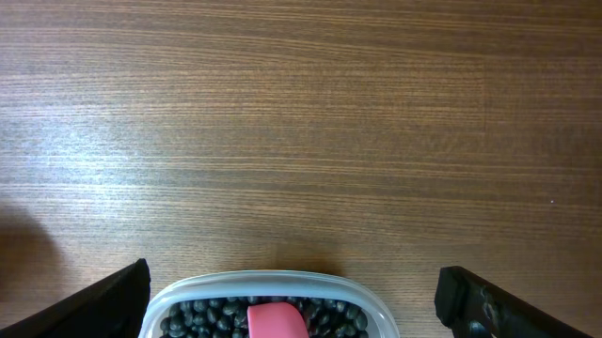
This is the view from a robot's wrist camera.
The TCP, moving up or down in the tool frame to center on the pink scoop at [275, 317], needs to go 0.091 metres down.
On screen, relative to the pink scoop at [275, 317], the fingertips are higher.
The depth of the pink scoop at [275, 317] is 0.187 metres.
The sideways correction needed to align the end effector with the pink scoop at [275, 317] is 0.014 metres to the left.
